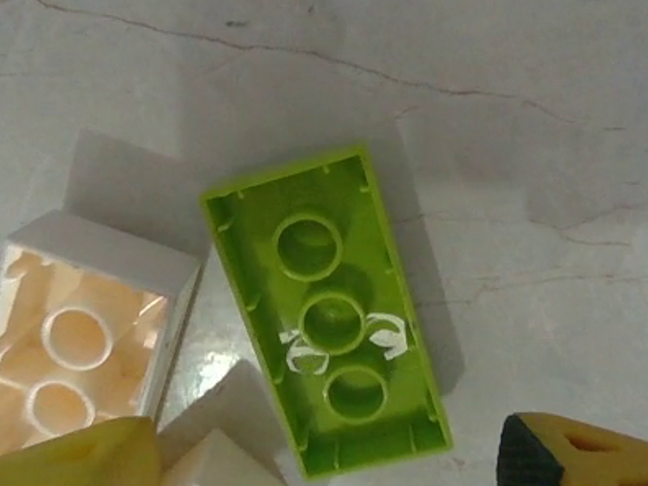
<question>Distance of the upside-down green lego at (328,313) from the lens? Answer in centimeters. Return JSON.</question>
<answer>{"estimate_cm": 12.6}</answer>
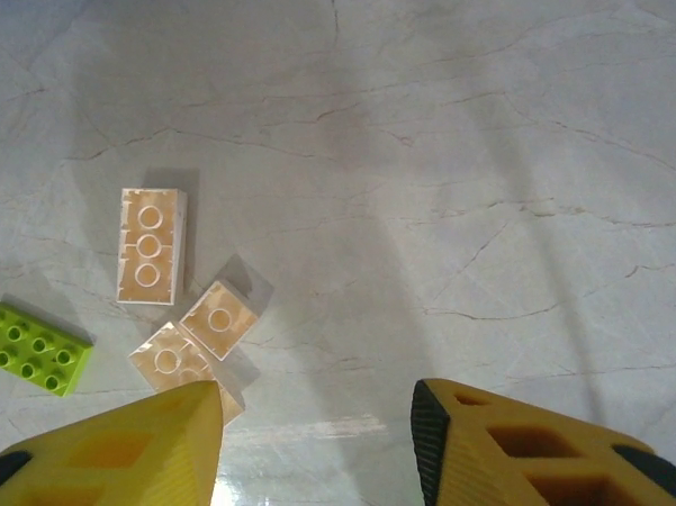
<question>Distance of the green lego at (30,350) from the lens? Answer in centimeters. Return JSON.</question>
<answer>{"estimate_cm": 25.4}</answer>
